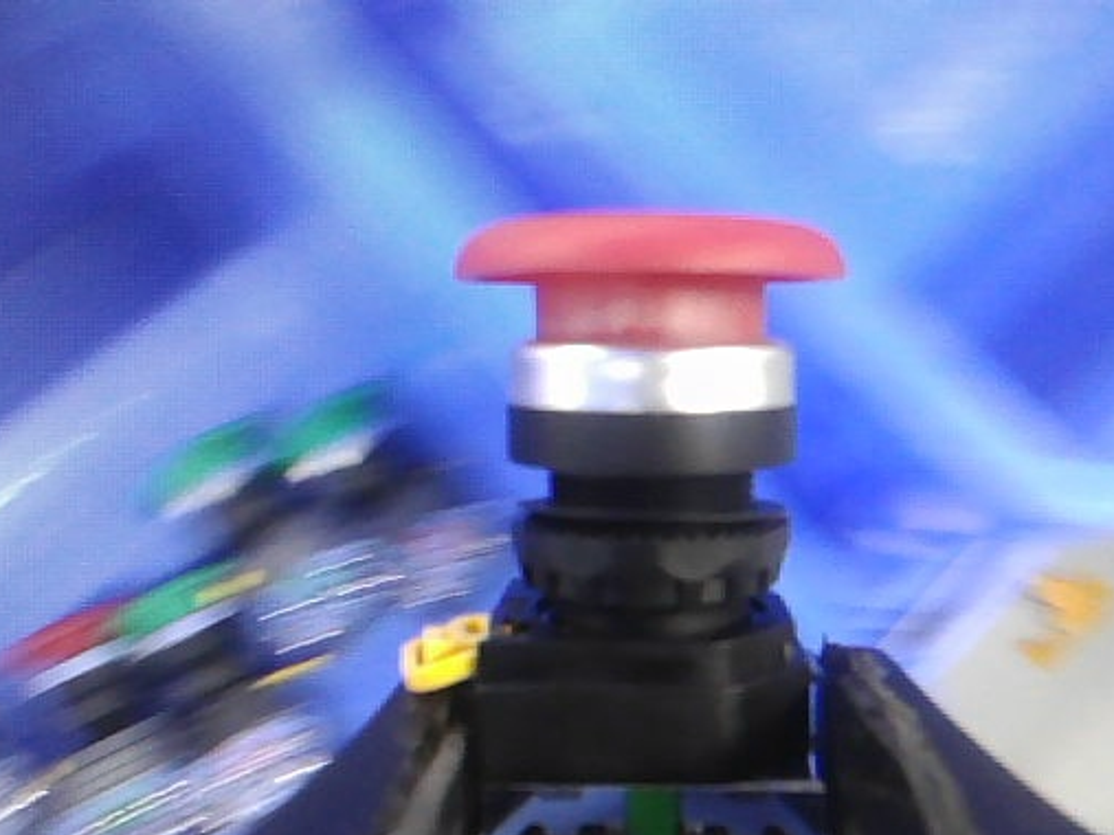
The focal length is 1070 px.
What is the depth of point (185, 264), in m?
0.390
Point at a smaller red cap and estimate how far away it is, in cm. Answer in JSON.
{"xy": [640, 280], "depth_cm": 9.6}
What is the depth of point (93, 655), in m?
0.327
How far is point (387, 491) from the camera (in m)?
0.344
